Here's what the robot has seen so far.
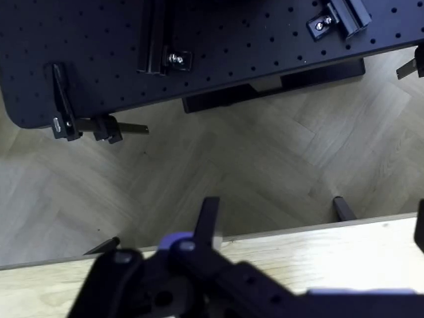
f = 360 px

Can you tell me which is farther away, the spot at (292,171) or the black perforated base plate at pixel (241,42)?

the spot at (292,171)

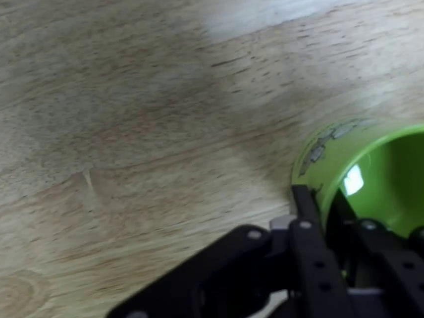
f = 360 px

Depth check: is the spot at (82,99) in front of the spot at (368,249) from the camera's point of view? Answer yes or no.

no

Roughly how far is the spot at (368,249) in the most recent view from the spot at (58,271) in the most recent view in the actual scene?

approximately 217 mm

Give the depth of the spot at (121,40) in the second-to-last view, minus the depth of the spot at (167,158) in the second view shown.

326 mm

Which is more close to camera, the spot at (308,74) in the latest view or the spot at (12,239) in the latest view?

the spot at (308,74) in the latest view

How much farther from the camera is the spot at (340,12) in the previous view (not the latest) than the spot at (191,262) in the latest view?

356 mm

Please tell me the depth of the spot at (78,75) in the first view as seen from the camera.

approximately 582 mm

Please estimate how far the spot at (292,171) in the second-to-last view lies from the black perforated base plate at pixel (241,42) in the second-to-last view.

approximately 781 mm

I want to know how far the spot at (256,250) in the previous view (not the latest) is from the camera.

approximately 557 mm

